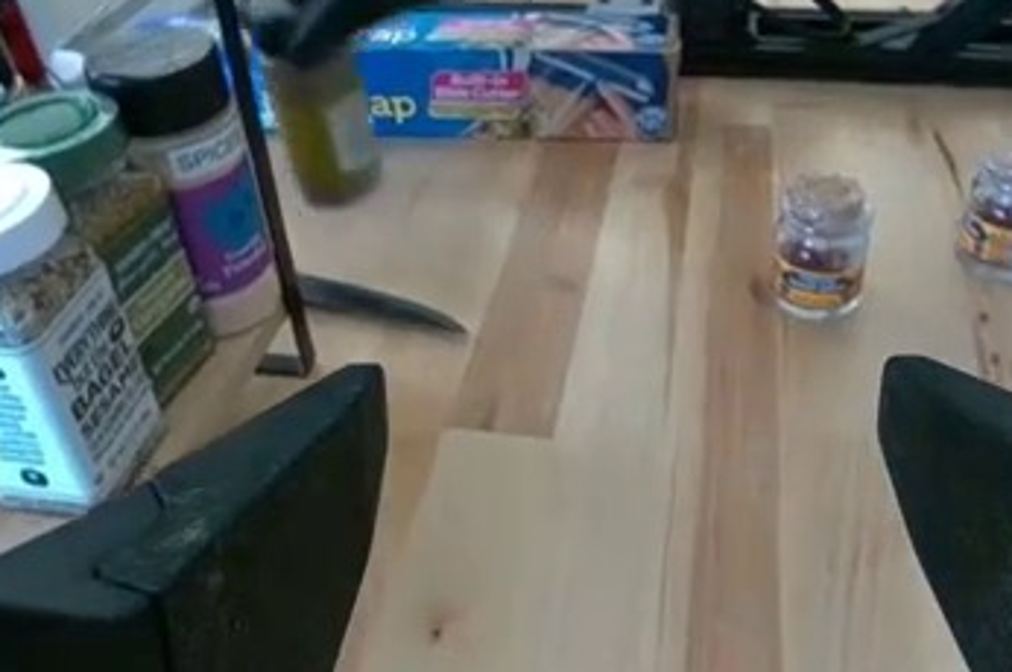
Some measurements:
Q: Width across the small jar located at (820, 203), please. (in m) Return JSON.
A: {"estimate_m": 0.037}
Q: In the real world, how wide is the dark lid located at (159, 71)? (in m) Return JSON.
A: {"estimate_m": 0.035}
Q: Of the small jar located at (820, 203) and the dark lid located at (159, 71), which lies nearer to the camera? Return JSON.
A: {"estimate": "dark lid"}
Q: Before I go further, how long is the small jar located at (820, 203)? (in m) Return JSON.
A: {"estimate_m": 0.064}
